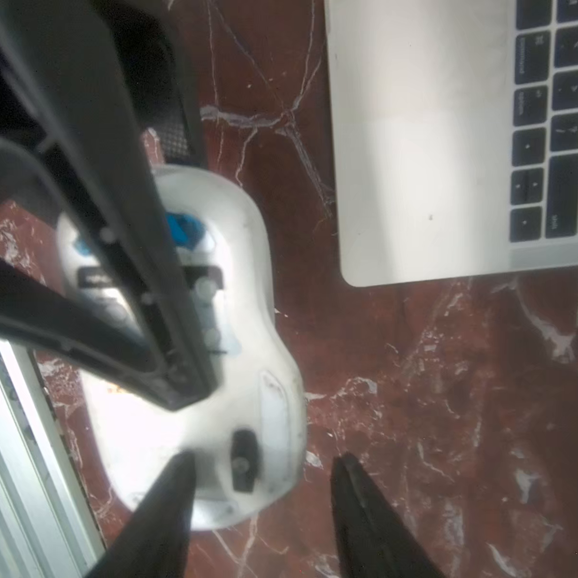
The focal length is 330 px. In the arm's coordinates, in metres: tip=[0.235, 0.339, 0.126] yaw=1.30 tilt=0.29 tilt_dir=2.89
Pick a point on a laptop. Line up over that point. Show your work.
Laptop: pixel (530, 137)
Going straight down, the gripper lands at: (263, 470)
Gap right in the picture ≈ 0.139 m
Gap up in the picture ≈ 0.110 m
Picture right, in the arm's axes = (cos(yaw), sin(yaw)) = (cos(1.30), sin(1.30)) = (0.267, 0.964)
Picture up, in the arm's axes = (-sin(yaw), cos(yaw)) = (-0.964, 0.267)
Move = gap right × picture right + gap up × picture up = 0.139 × (0.267, 0.964) + 0.110 × (-0.964, 0.267) = (-0.069, 0.163) m
New position = tip + move = (0.235, 0.339) + (-0.069, 0.163) = (0.166, 0.502) m
Length of the move = √((-0.069)² + 0.163²) = 0.177 m
Lined up before the move (within 0.02 m)? 0.177 ≥ 0.02, so no
